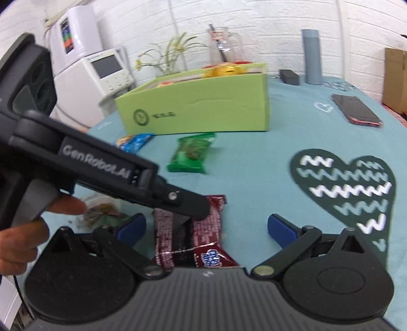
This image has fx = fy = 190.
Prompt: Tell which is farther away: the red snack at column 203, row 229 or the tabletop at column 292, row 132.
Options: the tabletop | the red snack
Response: the tabletop

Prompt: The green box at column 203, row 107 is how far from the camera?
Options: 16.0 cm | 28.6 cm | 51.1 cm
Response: 28.6 cm

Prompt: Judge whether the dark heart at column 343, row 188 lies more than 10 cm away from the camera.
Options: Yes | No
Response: Yes

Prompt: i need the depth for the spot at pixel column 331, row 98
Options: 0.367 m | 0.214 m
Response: 0.367 m

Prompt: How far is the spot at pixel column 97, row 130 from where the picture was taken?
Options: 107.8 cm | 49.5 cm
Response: 49.5 cm

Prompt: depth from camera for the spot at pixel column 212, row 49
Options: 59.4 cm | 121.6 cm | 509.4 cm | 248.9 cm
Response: 59.4 cm

